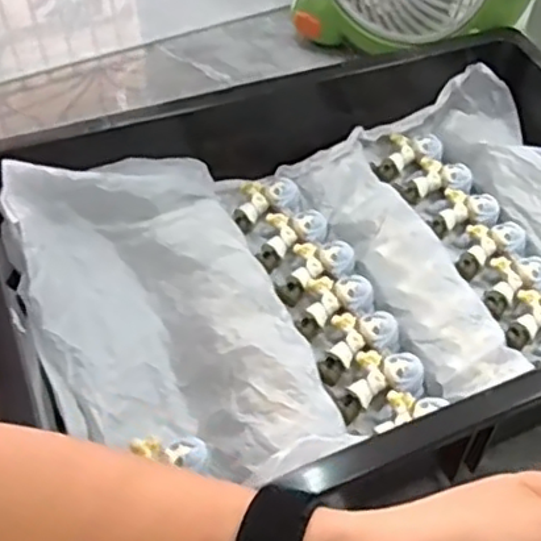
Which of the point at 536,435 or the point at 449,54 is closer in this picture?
the point at 536,435

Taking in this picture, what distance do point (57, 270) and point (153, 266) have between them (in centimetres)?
6.2

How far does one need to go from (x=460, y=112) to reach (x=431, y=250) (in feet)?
0.52

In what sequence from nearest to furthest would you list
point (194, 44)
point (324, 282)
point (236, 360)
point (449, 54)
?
point (236, 360), point (324, 282), point (449, 54), point (194, 44)

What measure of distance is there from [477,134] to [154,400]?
12.79 inches

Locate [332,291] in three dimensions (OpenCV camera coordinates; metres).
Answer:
(0.043, 0.014, 0.505)

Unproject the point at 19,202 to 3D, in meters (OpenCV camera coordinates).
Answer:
(-0.156, -0.043, 0.497)

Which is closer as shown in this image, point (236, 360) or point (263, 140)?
point (236, 360)

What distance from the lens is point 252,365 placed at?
455mm

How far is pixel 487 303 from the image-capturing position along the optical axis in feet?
1.67

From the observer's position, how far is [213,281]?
1.602ft

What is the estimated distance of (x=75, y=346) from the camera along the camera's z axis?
46.6 cm

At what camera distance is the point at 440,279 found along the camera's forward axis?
1.647ft

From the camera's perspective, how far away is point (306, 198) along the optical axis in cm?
56.2

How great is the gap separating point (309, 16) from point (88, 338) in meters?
0.40

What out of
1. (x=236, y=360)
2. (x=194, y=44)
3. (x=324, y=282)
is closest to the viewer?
(x=236, y=360)

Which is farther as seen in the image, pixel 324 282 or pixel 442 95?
pixel 442 95

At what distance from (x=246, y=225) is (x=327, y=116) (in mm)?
128

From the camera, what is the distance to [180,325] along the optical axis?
487 millimetres

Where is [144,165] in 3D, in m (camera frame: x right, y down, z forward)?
(-0.087, -0.074, 0.547)

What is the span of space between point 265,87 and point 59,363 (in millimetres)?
235

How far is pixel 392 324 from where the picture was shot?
47.7 centimetres

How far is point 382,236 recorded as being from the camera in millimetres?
529
